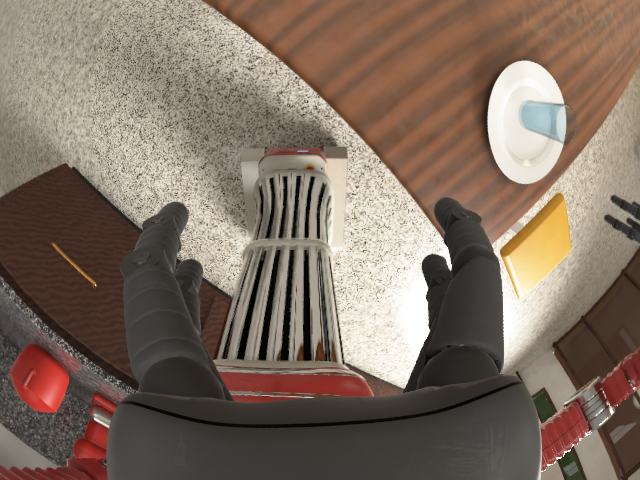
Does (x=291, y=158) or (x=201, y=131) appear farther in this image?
(x=201, y=131)

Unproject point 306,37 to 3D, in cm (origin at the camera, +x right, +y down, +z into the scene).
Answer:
(-2.2, -32.7, 32.0)

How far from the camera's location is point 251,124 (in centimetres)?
109.9

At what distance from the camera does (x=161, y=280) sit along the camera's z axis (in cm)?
6.3

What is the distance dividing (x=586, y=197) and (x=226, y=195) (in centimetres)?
287.2

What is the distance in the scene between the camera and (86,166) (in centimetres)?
108.5

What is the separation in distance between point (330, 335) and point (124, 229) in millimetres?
1389

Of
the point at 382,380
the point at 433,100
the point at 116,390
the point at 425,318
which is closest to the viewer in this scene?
the point at 433,100

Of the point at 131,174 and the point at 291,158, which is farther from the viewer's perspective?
the point at 131,174

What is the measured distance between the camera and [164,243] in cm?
8.4

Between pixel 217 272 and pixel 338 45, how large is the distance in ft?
4.827

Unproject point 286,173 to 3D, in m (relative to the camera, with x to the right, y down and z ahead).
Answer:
(-0.132, -0.263, 0.976)

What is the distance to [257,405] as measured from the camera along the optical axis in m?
0.036

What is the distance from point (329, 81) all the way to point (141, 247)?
39.4 centimetres

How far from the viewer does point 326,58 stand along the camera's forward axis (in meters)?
0.340

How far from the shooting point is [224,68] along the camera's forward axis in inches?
37.24

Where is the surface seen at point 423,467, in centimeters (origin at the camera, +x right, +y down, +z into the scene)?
(1.3, 2.8, 2.0)

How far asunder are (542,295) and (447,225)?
294.9cm

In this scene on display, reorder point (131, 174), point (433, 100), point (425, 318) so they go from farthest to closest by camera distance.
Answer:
point (425, 318) → point (131, 174) → point (433, 100)

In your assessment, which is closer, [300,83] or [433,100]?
[433,100]

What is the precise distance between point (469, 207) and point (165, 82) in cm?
138.7

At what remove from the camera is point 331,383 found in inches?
13.05

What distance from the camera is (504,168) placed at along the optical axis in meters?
0.424
